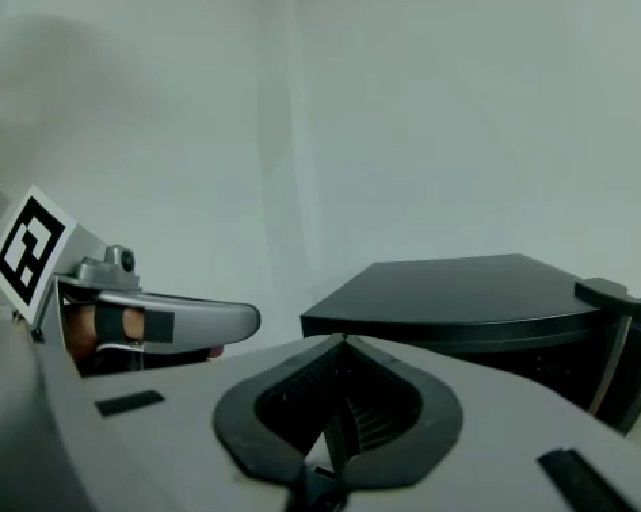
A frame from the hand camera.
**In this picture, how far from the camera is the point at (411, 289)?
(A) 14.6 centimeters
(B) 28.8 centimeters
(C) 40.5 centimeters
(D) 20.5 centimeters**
B

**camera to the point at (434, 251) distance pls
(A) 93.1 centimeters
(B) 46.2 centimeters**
B

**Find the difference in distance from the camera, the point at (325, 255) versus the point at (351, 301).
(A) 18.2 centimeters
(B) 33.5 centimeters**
B

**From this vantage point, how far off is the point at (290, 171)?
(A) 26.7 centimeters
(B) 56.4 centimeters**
B

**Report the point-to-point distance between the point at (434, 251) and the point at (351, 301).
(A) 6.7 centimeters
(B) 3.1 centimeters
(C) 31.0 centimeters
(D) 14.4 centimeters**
C

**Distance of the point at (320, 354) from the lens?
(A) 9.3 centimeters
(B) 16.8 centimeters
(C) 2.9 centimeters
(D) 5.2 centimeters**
A

